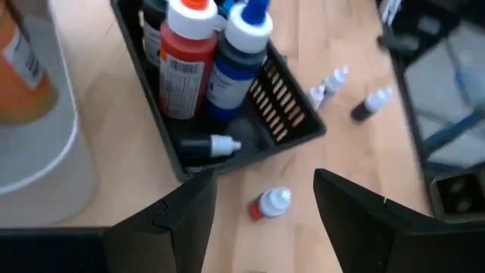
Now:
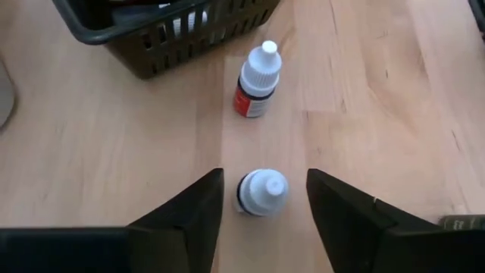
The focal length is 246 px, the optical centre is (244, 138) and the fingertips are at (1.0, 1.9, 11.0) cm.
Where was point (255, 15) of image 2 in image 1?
[271, 153]
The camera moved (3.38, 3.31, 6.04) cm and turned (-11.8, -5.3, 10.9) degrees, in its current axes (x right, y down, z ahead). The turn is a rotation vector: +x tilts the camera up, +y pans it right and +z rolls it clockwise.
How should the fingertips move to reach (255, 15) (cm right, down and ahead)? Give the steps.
In image 1: (271, 153)
Lens distortion: small
With the camera's turn undone = (271, 153) rotated by (11.8, 5.3, -10.9) degrees = (292, 94)
Shift in y = 94 - 15 = 79 px
Pixels from centre = 94 - 138 = -44 px
Depth = (focal length * move down - pixels from centre * move ahead) / shift = (246 * 3.31 - (-44) * 6.04) / 79 = (814.26 - (-265.76)) / 79 = 1080.02 / 79 = 13.7 cm
Right of the camera = (x - centre x) * depth / focal length = (255 - 244) * 13.7 / 246 = 0.6 cm
Down from the camera = (y - centre y) * depth / focal length = (15 - 138) * 13.7 / 246 = -6.8 cm
From the fingertips = (right, down, depth) - fingertips = (0.6, -6.8, 13.7) - (1.0, 1.9, 11.0) = (-0.4, -8.7, 2.7) cm
Between the fingers? no
